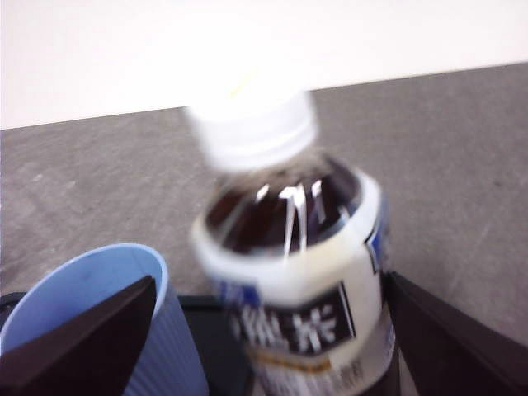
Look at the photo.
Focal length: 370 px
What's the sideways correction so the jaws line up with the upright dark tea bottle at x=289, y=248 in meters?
right by 0.004
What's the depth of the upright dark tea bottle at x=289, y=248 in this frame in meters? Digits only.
0.094
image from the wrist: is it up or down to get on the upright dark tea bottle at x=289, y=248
up
